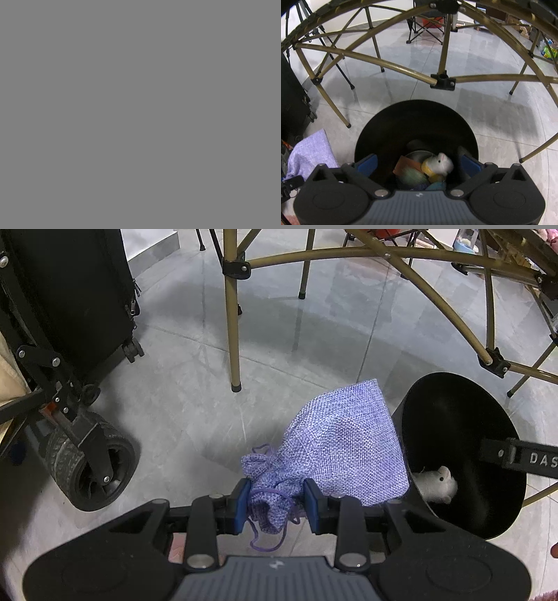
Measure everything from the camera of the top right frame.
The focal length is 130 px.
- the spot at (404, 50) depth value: 91 cm
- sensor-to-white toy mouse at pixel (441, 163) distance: 34 cm
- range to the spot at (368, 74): 77 cm
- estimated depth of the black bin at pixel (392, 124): 30 cm
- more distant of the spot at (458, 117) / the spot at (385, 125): the spot at (385, 125)
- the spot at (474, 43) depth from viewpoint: 100 cm
